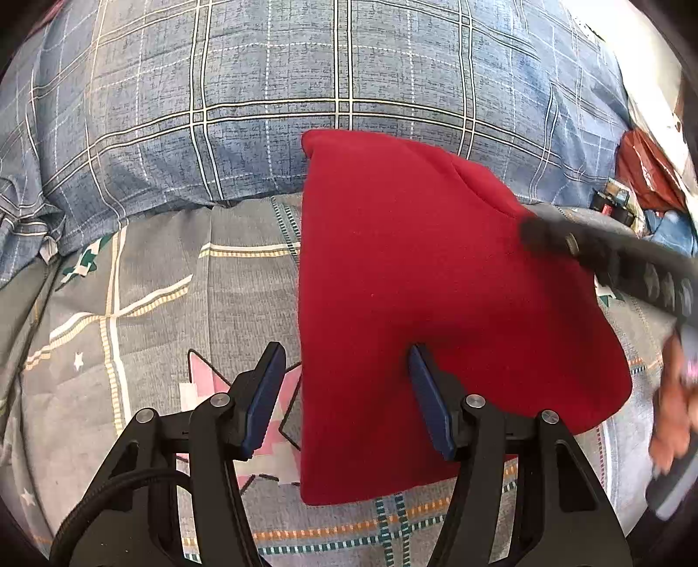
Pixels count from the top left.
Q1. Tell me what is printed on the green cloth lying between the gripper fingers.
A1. The cloth between the gripper fingers is red, not green, and it looks plain with no print.

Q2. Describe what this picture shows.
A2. A folded red cloth lies on a grey patterned fabric in front of a blue plaid cushion-like item, with black gripper fingers reaching in from the bottom and part of a hand and a dark tool at the right.

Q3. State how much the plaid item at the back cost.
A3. The photo doesn't show what the plaid item cost, so I can't tell.

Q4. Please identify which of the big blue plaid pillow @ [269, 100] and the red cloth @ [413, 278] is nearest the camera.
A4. The red cloth.

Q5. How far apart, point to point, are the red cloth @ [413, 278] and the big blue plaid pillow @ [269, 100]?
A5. About 9.1 inches.

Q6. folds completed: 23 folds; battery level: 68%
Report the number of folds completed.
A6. 23 folds have been completed.

